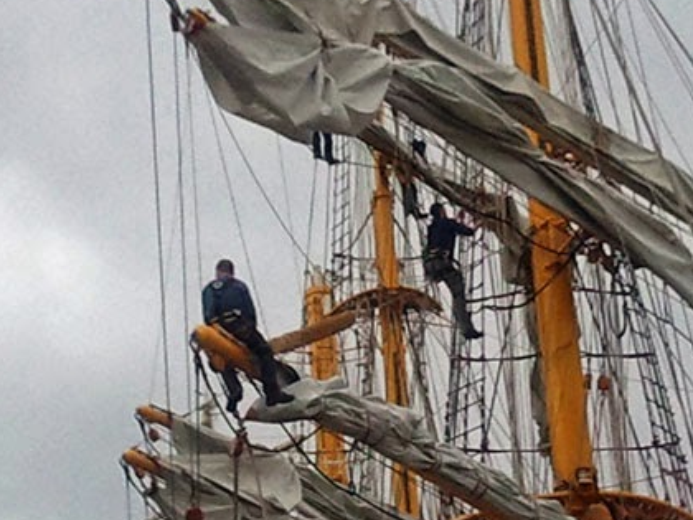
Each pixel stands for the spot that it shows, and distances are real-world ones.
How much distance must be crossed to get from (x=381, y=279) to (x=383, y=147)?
7.60 meters

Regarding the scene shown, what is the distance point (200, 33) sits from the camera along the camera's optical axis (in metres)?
11.5

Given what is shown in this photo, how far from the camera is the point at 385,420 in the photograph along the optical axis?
42.5 ft

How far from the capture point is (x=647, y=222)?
1395 cm

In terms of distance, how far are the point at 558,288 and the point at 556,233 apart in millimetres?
519

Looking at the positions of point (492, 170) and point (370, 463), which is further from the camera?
point (370, 463)

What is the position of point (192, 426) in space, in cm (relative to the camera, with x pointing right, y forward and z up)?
(-129, 1396, -140)

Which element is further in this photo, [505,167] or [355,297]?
[355,297]

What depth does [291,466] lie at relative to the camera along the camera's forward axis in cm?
1390

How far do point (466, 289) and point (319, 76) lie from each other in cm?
583

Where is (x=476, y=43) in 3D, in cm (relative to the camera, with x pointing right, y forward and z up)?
(139, 1773, 232)

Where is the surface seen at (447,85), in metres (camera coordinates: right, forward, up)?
(0.81, 13.20, 1.40)

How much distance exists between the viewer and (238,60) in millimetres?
11552

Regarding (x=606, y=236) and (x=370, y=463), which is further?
(x=370, y=463)

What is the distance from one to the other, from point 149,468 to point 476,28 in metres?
6.53

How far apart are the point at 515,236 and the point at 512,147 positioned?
2207 millimetres

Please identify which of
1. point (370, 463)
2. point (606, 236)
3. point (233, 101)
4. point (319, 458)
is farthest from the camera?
point (319, 458)

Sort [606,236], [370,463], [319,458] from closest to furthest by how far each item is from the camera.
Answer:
1. [606,236]
2. [370,463]
3. [319,458]

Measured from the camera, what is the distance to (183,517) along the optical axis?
13.7 metres

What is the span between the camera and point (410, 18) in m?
13.7

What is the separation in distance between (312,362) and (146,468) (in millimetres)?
13439

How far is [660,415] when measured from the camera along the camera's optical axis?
1578cm

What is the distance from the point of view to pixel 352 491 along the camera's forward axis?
16.5m
